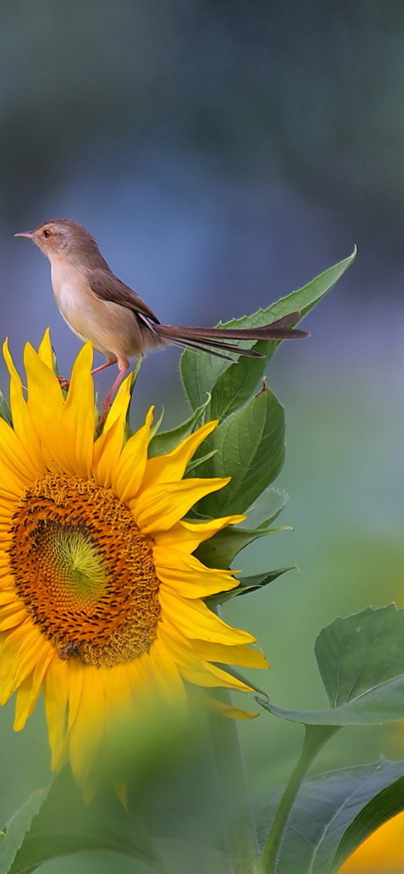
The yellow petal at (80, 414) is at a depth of 54 cm.
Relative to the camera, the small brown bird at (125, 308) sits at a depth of 61 cm.
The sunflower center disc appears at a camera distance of 55 cm.
